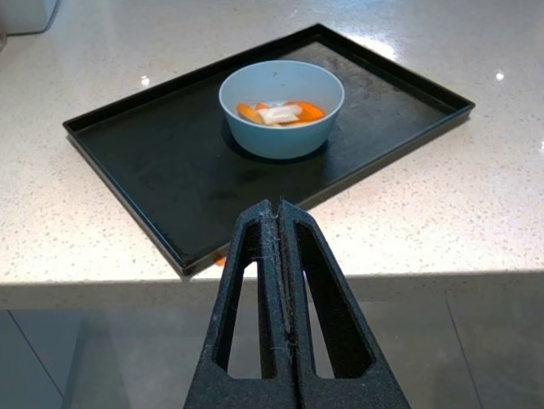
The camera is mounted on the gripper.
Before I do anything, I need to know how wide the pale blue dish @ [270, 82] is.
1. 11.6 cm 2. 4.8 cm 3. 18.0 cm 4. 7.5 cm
1.

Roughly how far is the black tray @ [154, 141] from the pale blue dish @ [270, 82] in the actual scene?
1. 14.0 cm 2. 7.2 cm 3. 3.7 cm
1.

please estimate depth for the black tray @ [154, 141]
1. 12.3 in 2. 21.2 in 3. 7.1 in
2.

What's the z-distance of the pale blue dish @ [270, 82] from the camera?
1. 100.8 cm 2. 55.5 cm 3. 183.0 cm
2.

